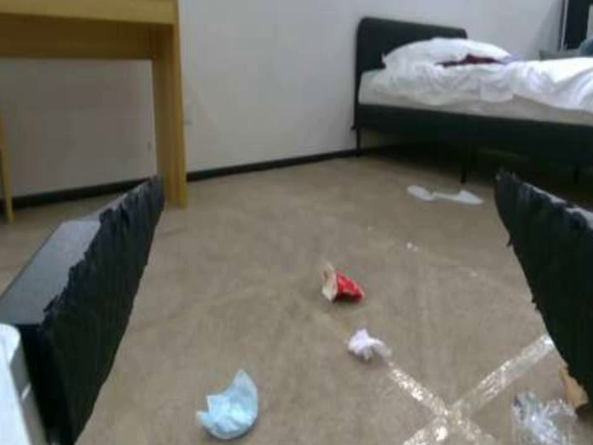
closer to camera: the surface at (x=393, y=212) or the surface at (x=478, y=186)? Tell me briefly.
Answer: The surface at (x=393, y=212), I think.
Tell me: the surface at (x=314, y=231) or the surface at (x=64, y=77), which is nearer the camera? Tell me briefly.
Answer: The surface at (x=314, y=231).
depth from camera for the surface at (x=259, y=93)
Tell me briefly.
Answer: Maybe 2.71 m.
